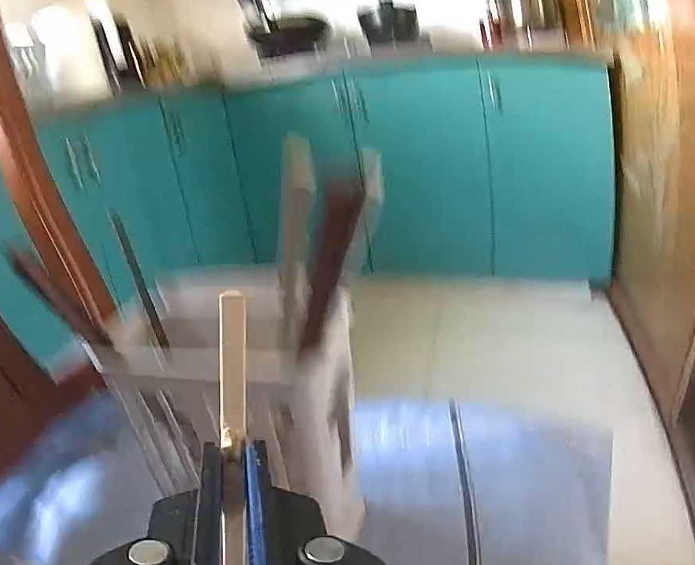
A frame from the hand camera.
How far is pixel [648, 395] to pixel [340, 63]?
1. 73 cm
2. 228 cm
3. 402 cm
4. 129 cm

4

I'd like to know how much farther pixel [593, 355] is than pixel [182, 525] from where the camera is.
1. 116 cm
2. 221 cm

1

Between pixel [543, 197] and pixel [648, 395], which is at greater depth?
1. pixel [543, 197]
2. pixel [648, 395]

1

